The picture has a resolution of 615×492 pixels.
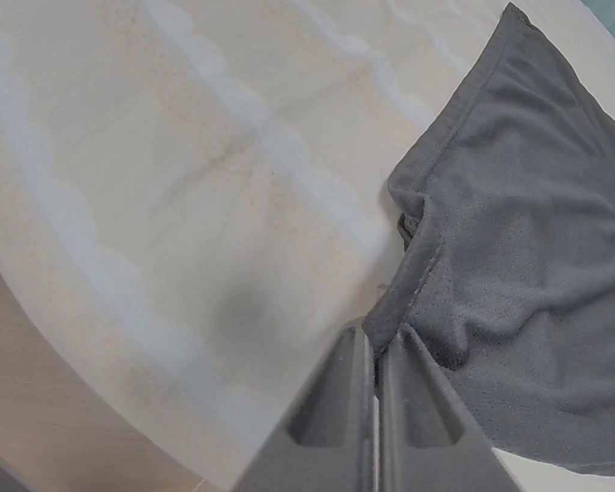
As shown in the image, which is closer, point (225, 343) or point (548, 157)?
point (225, 343)

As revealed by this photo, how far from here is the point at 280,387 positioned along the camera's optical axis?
0.331 ft

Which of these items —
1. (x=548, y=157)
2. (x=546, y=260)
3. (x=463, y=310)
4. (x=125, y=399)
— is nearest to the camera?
(x=125, y=399)

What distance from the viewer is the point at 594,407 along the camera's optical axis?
121mm

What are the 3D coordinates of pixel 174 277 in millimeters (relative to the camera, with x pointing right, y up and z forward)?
(-41, -11, 100)

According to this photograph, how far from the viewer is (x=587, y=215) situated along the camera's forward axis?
16.3 centimetres

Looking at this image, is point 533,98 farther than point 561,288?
Yes

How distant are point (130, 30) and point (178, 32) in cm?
2.2

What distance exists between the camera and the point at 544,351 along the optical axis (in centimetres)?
12.2

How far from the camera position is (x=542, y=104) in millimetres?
181

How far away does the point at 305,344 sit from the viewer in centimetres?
10.6

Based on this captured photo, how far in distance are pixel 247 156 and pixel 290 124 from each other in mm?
24

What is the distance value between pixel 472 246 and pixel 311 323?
0.247 ft

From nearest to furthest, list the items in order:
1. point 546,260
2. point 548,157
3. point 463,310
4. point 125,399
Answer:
point 125,399 < point 463,310 < point 546,260 < point 548,157

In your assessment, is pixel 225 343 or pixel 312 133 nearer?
pixel 225 343

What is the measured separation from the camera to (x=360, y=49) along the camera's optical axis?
150 millimetres

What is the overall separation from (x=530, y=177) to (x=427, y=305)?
0.115 m

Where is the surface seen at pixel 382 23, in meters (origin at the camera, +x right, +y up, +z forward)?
(0.044, 0.142, 0.164)

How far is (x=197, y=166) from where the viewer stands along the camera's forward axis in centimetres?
10.9

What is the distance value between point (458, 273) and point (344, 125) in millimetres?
81

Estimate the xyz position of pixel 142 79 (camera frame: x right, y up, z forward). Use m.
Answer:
(-0.069, 0.061, 0.109)

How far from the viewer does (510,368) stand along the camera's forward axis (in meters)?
0.116

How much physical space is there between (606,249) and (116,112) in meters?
0.288
